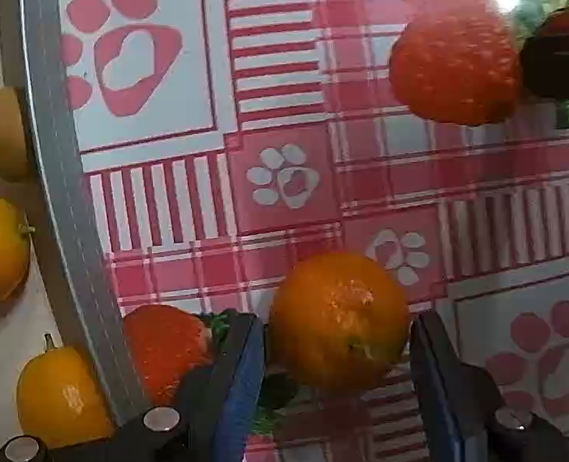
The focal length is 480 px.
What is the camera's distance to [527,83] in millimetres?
133

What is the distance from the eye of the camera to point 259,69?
5.17 inches

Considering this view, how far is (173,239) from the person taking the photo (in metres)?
0.134

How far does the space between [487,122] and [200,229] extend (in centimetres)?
9.1

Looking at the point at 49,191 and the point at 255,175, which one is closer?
the point at 49,191

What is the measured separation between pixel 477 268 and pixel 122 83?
119mm

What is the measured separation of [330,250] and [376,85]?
49 mm

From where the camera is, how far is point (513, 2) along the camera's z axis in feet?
0.436

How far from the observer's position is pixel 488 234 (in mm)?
137

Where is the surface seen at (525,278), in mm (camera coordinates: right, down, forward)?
(76, 16, 138)

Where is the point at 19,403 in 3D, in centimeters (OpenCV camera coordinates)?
(-7.1, 4.5, 10.7)

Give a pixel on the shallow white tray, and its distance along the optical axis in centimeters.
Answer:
[48,112], 10.7 centimeters

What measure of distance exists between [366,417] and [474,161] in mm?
85

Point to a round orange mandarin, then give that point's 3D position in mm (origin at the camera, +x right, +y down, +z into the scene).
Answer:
[339, 321], at (12, 20, 104)

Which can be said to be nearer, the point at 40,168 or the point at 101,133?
the point at 40,168

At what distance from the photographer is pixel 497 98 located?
5.30 inches

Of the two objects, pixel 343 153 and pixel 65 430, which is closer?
pixel 65 430

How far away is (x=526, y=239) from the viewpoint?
0.138m

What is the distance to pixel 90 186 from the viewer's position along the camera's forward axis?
132 mm
